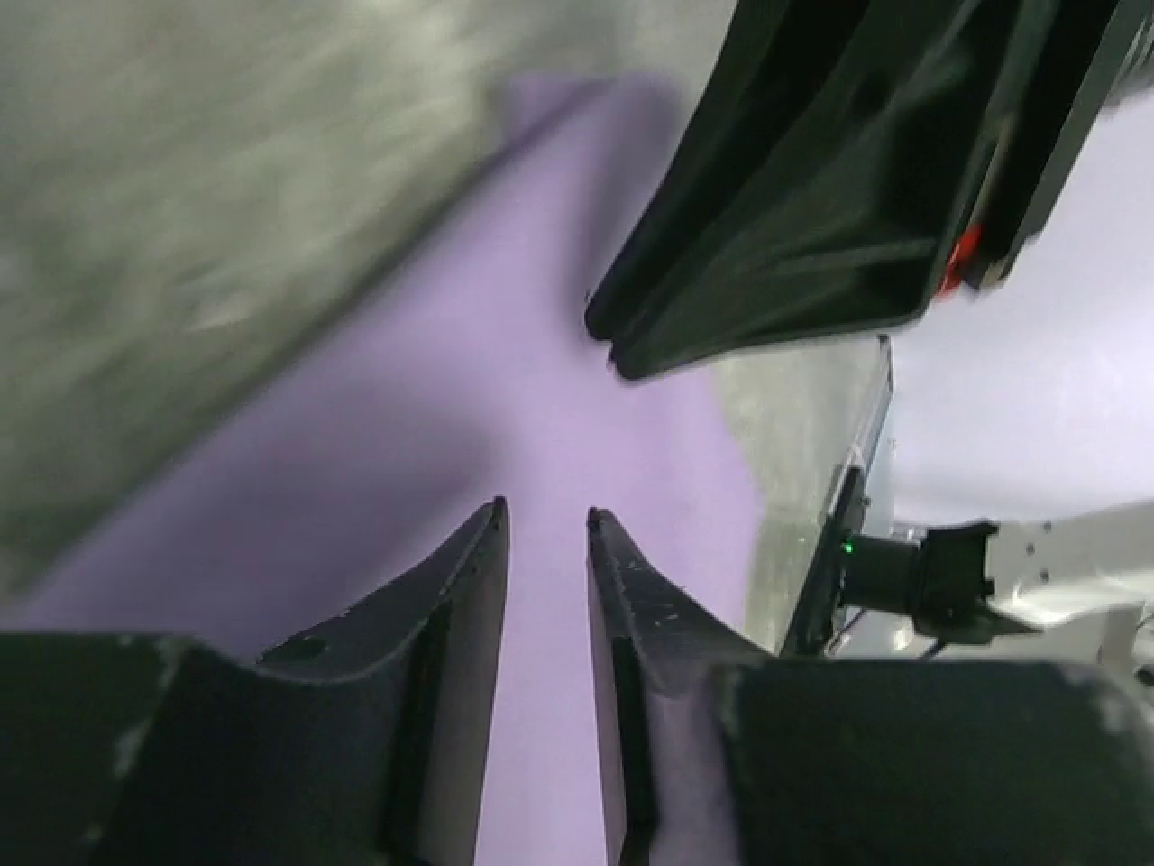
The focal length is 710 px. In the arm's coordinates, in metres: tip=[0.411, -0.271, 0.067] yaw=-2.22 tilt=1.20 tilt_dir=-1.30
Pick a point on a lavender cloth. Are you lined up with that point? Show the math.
Lavender cloth: pixel (466, 388)
Going straight down, the gripper lands at: (367, 498)
Gap right in the image ≈ 0.031 m
Gap up in the image ≈ 0.029 m
Image right, in the arm's axes = (cos(yaw), sin(yaw)) = (cos(-2.22), sin(-2.22)) = (-0.605, -0.797)
Image up, in the arm's axes = (-sin(yaw), cos(yaw)) = (0.797, -0.605)
Move = gap right × image right + gap up × image up = 0.031 × (-0.605, -0.797) + 0.029 × (0.797, -0.605) = (0.004, -0.042) m
New position = tip + move = (0.411, -0.271) + (0.004, -0.042) = (0.415, -0.313) m
Distance to move = √(0.004² + (-0.042)²) = 0.042 m
Lined up (within 0.02 m)? 0.042 ≥ 0.02, so no
